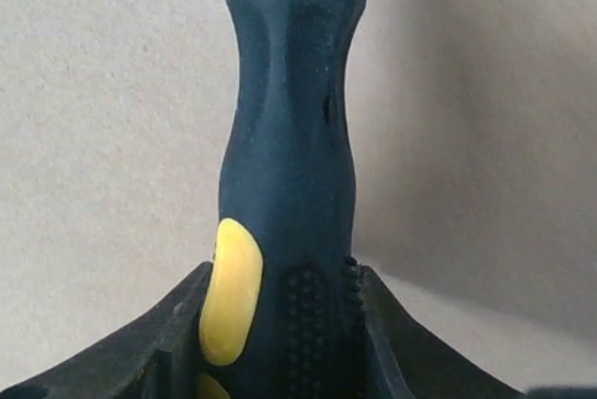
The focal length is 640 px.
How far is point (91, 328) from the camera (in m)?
0.231
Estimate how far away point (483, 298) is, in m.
0.154
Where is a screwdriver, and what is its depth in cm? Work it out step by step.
Pixel: (279, 328)
Edge pixels: (219, 195), (353, 197)
Size in pixels = √((353 - 219)² + (197 - 195)²) = 134 px
Real size ≈ 2.2 cm
Depth = focal length × real size / size in pixels = 640 × 2.2 / 134 = 10.5 cm
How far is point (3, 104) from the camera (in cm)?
19.0
